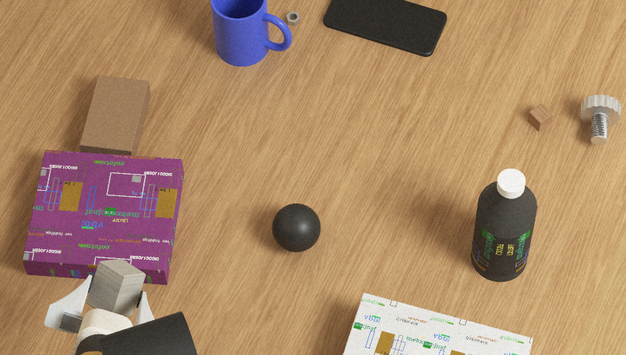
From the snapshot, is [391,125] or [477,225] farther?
[391,125]

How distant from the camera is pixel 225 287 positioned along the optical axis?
191.6cm

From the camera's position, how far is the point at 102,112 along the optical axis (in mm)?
2006

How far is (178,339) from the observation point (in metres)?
1.33

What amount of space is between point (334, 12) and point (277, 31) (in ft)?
0.25

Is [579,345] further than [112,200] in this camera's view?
Yes

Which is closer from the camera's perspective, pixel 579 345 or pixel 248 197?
pixel 248 197

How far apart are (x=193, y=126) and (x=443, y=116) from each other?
306 mm

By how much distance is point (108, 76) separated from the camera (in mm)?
2033

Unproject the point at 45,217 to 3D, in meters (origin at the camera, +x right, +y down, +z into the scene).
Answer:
(-0.311, 0.047, 1.927)

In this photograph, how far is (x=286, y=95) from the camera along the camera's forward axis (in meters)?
2.05

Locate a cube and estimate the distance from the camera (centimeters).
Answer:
(539, 117), 200.5 centimeters

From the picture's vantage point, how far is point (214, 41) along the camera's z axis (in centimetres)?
209.8

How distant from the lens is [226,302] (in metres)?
1.91

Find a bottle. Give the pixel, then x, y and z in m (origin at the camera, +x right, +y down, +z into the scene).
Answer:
(503, 227), at (0.208, 0.054, 1.810)

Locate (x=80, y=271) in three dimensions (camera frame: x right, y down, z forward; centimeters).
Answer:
(-26.7, 10.7, 190.8)

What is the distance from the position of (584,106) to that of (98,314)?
2.318ft

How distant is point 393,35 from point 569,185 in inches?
11.71

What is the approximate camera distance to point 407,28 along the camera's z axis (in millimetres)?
2093
